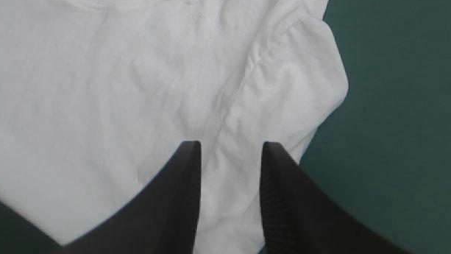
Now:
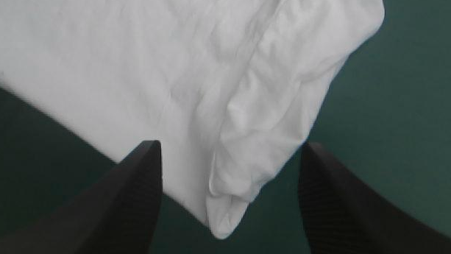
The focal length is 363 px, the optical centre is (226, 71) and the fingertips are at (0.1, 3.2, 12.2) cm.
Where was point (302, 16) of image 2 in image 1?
[266, 90]
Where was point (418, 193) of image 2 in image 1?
out of view
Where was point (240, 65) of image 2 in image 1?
[208, 142]
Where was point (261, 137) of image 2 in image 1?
[231, 226]
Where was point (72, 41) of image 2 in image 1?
[36, 122]
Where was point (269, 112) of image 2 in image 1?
[239, 195]
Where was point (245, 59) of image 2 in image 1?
[213, 135]
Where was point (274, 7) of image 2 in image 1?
[239, 81]
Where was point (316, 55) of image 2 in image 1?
[284, 131]
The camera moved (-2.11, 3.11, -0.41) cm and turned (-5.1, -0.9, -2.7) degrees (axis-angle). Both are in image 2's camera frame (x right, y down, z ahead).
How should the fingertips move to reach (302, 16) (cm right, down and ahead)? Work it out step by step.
Match in image 1: (266, 90)
Lens distortion: small
Without the rotation = (266, 90) rotated by (5.1, 0.9, 2.7) degrees = (272, 60)
Parallax in y = 60 - 16 = 44 px
Pixels from centre = 60 - 71 = -11 px
Depth = (focal length * move down - pixels from centre * move ahead) / parallax = (363 * 3.11 - (-11) * (-0.41)) / 44 = (1128.93 - 4.51) / 44 = 1124.42 / 44 = 25.6 cm
Right of the camera = (x - centre x) * depth / focal length = (302 - 226) * 25.6 / 363 = 5.4 cm
Down from the camera = (y - centre y) * depth / focal length = (16 - 71) * 25.6 / 363 = -3.9 cm
From the fingertips = (right, down, depth) - fingertips = (5.4, -3.9, 25.6) - (0.1, 3.2, 12.2) = (5.3, -7.1, 13.4) cm
Between the fingers? no
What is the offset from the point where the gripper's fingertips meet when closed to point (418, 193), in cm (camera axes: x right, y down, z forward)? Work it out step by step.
Match in image 1: out of view, so can't triangulate
Depth by eye ≈ 25.0 cm
Right of the camera ≈ 13.1 cm
Down from the camera ≈ 8.3 cm
From the fingertips = (right, down, depth) - fingertips = (13.1, 8.3, 25.0) - (0.1, 3.2, 12.2) = (13.0, 5.1, 12.8) cm
Between the fingers? no
